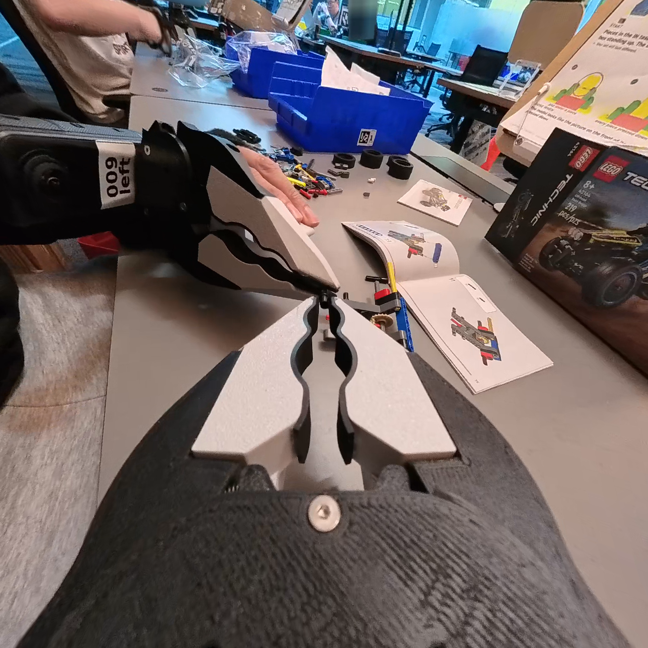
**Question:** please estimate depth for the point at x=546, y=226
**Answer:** Around 12.7 inches.

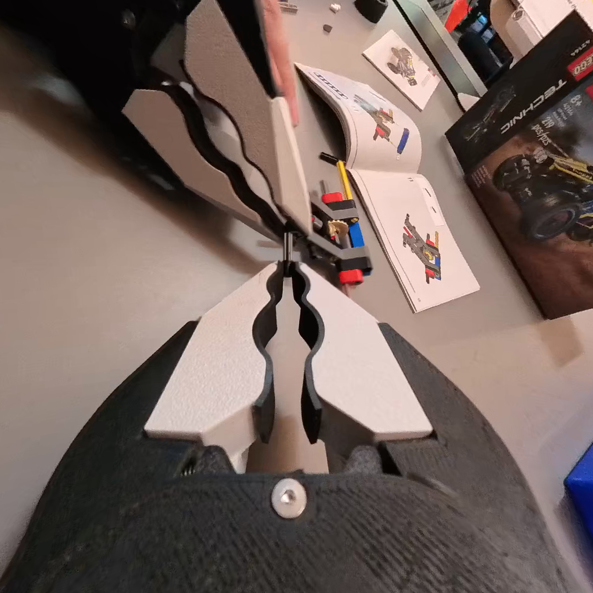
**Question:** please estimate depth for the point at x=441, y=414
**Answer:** Around 2.7 inches.

